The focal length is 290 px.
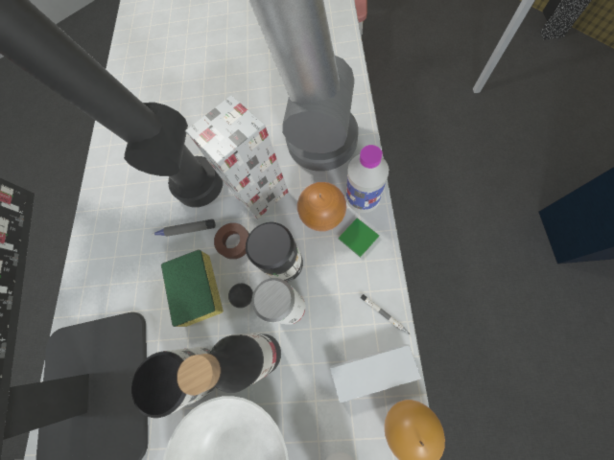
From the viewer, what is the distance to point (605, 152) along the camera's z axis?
1.471m

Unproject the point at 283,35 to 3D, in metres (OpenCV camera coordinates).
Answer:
(-0.027, -0.222, 0.333)

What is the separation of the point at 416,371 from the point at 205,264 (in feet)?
1.171

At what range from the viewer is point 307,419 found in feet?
1.389

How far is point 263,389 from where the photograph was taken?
442 millimetres

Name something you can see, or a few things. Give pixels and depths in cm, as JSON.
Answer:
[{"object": "pen", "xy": [384, 313], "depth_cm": 45.2}, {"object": "can", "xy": [162, 383], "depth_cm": 35.5}, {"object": "box", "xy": [241, 154], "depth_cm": 37.6}]

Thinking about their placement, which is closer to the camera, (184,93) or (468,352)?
(184,93)

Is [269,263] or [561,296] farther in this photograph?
[561,296]

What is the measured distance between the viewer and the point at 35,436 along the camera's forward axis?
45.2 cm

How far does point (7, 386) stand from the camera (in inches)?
13.45

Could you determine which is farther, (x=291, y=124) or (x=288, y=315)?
(x=291, y=124)

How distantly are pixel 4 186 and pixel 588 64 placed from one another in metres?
2.520

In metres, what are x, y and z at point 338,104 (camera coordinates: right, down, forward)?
(0.046, -0.186, 0.435)

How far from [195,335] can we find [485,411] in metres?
1.260

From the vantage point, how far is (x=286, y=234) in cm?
39.0

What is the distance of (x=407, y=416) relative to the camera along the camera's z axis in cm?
36.3

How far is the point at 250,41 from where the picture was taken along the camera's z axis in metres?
0.686

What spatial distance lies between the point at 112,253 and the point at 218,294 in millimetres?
227
